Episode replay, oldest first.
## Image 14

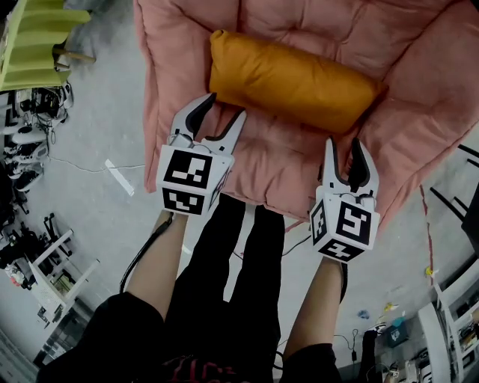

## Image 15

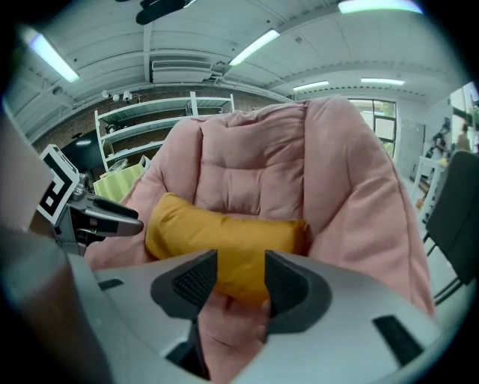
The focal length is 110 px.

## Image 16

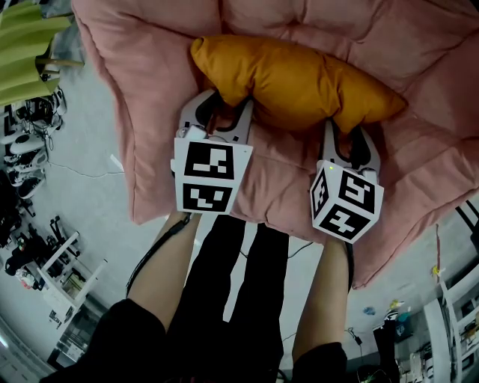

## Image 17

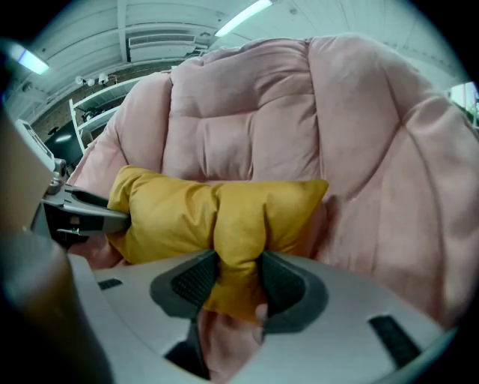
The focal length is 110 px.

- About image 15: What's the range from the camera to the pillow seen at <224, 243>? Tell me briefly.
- The range from the camera to the pillow seen at <224, 243> is 19.5 cm.
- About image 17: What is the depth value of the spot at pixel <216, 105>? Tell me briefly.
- The estimated depth of the spot at pixel <216, 105> from the camera is 20.3 cm.
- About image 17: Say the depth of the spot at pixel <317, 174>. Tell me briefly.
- The spot at pixel <317, 174> sits 14.0 cm from the camera.
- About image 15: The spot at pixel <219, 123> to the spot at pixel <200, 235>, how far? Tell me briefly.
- The spot at pixel <219, 123> and the spot at pixel <200, 235> are 34.6 cm apart.
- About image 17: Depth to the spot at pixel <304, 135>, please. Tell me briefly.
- Along the camera's viewing axis, the spot at pixel <304, 135> is 14.8 cm out.
